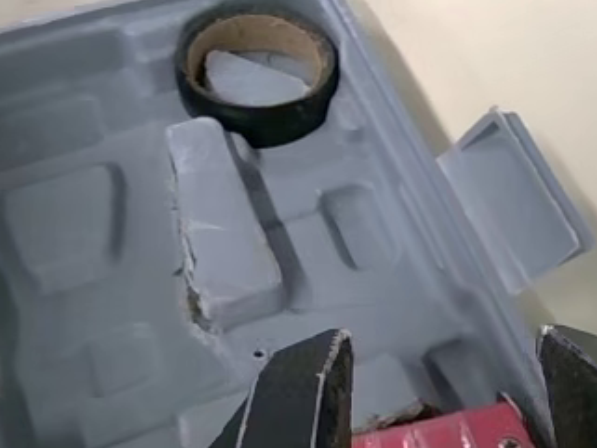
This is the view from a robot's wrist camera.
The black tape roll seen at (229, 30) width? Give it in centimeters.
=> 3.9 cm
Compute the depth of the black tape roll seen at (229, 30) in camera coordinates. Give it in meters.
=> 0.185 m
